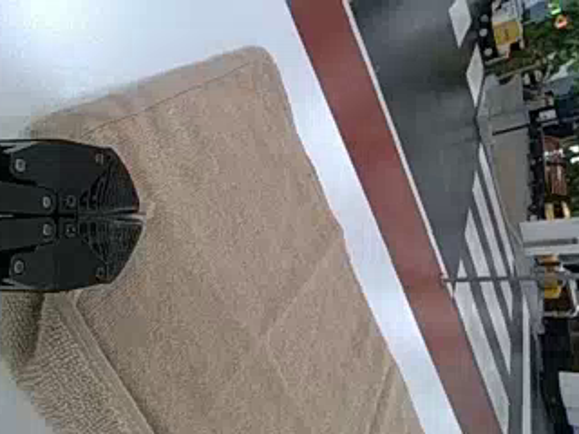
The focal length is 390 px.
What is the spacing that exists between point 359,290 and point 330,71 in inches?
81.58

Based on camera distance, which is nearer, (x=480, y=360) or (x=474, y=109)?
(x=480, y=360)

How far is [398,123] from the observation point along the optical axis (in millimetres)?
3154

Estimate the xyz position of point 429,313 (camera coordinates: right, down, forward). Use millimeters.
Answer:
(1079, 749, 3081)

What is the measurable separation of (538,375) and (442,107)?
546.2cm

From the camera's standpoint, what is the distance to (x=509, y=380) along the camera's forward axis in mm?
5146

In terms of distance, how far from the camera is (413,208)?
314.3 cm

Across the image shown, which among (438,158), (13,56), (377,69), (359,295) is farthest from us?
(438,158)

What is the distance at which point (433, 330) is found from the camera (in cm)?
310.0

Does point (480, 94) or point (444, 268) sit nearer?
point (444, 268)

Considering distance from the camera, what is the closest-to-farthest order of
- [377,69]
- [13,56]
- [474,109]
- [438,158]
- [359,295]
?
1. [13,56]
2. [359,295]
3. [377,69]
4. [438,158]
5. [474,109]

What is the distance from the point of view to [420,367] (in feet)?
1.83

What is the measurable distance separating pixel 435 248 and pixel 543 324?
5.99 meters

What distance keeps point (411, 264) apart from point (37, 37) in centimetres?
289.8

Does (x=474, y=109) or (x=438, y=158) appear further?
(x=474, y=109)

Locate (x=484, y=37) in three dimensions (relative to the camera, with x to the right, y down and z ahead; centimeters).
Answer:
(371.6, -345.4, 762.8)

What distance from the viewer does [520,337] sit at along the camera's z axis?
6277mm

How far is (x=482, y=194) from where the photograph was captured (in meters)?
5.46

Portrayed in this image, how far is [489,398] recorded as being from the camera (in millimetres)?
4233

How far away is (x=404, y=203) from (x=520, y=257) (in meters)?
4.97

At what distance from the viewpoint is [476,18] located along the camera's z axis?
308.48 inches

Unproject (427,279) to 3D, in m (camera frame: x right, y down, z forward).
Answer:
(1.090, 0.494, 3.156)

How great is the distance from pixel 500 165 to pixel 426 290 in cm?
482.5
